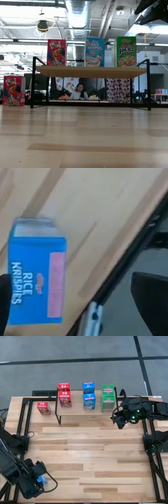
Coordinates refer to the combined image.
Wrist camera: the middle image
Question: What's the distance from my viewpoint to point (49, 211) (cm)? Round it.
Answer: 27 cm.

Question: What's the distance from my viewpoint to point (58, 313) (cm)? Round it.
Answer: 17 cm.

Question: What's the distance from my viewpoint to the loose blue cereal box at (37, 282) (cm)? Round it.
Answer: 16 cm.

